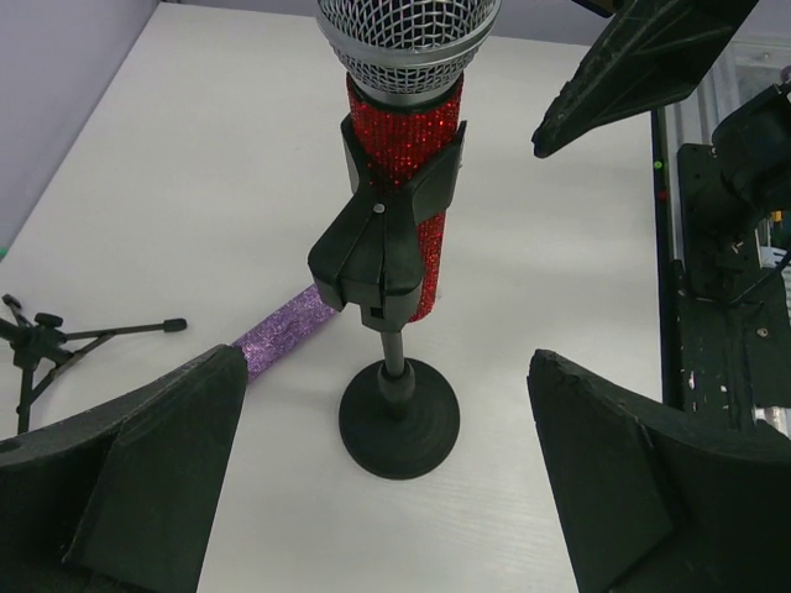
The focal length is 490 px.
<question>Distance from the black tripod stand located at [37, 342] to the small round-based stand located at [399, 423]? Tell me briefly.</question>
<answer>I get 32.2 cm.</answer>
<question>Does the small round-based stand located at [399, 423] have a width larger than 6 cm? (Y/N)</question>
<answer>Y</answer>
<question>Who's farther from the camera here, the silver glitter microphone located at [404, 50] or the black tripod stand located at [37, 342]? Tell me briefly.</question>
<answer>The farther one is the black tripod stand.</answer>
